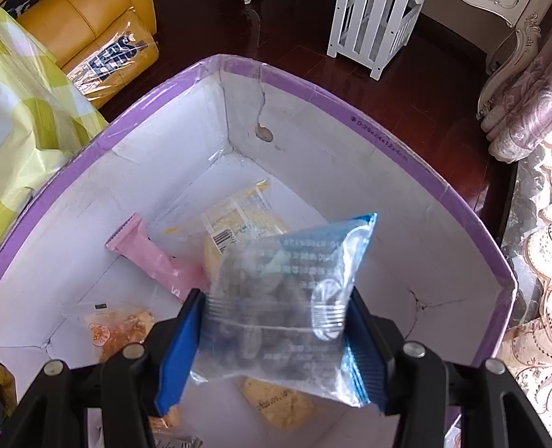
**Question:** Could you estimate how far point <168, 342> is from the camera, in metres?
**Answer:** It's 0.080 m away.

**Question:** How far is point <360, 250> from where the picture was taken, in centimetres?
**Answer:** The camera is 10.1 cm from point <360, 250>.

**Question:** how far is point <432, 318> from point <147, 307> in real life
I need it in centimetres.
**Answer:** I'd say 23.6 cm.

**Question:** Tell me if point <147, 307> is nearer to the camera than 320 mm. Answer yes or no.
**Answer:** yes

